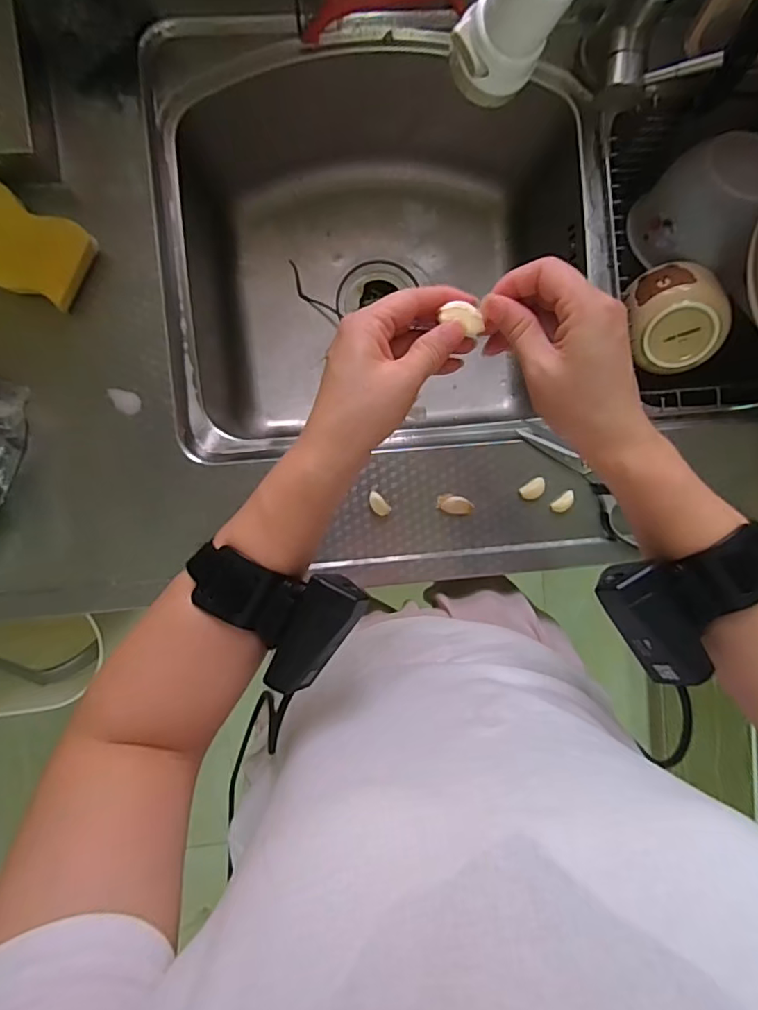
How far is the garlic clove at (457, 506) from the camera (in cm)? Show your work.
Edges: (436, 502), (473, 509)
Actual size ≈ 3.5 cm
Apparent size = √((473 − 436)² + (509 − 502)²) = 38 px
Focal length ≈ 550 px
Depth = focal length × actual size / apparent size = 550 × 3.5 / 38 = 50.7 cm
